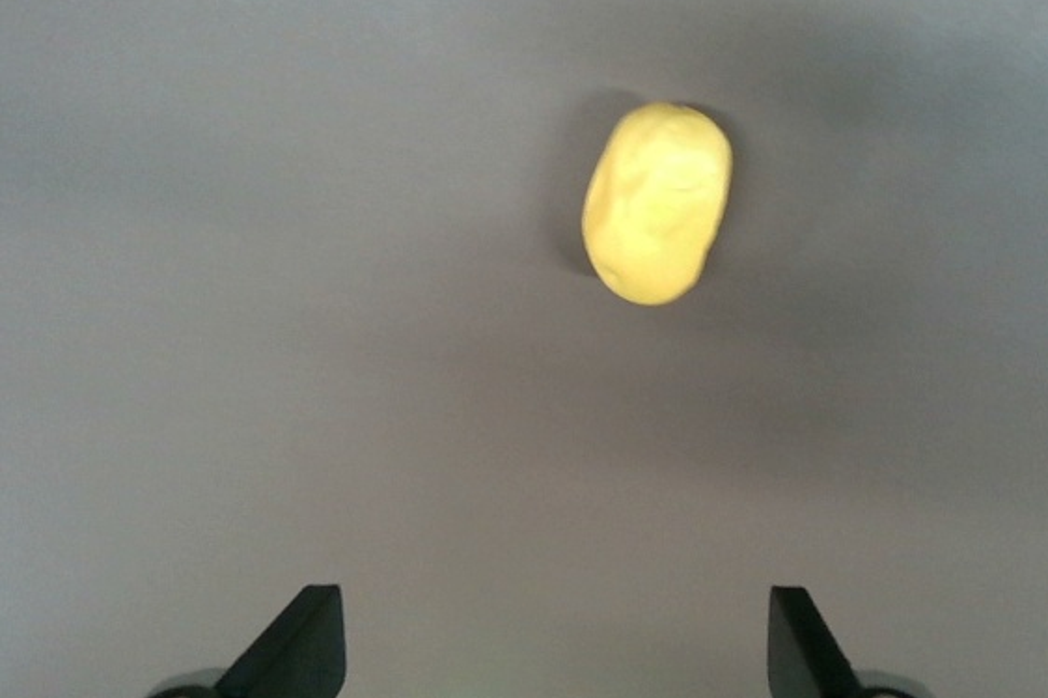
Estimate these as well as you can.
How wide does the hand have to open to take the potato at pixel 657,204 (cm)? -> 5.6 cm
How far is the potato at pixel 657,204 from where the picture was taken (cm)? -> 28.6 cm
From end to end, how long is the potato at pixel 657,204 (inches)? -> 3.3 in
